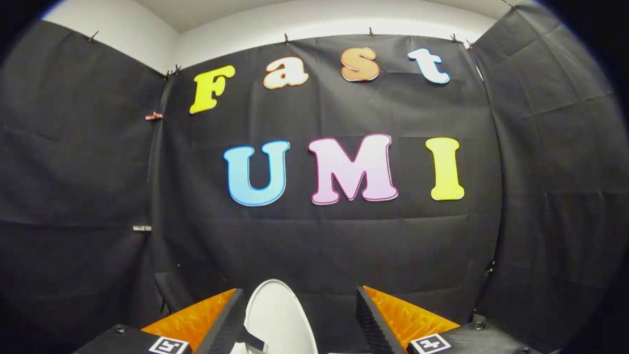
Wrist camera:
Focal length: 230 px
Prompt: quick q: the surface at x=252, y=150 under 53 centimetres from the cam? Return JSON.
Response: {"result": false}

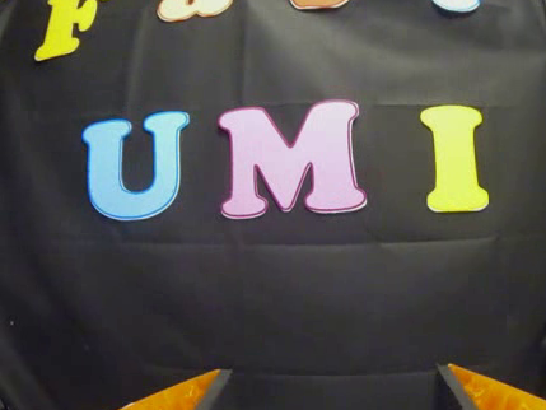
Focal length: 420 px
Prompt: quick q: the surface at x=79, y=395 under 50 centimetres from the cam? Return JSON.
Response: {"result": false}

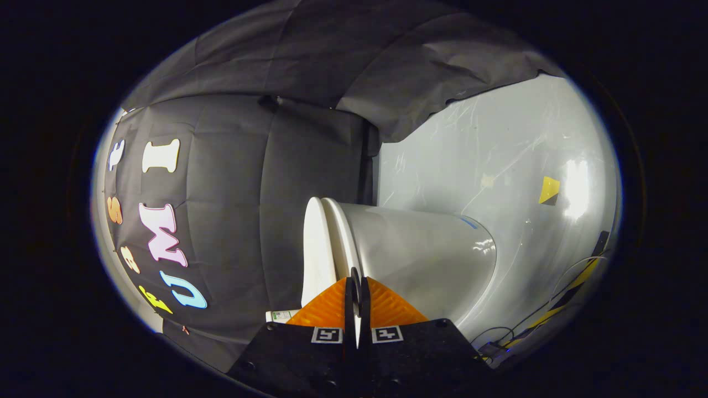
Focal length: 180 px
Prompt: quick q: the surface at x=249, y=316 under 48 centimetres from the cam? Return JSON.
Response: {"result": false}

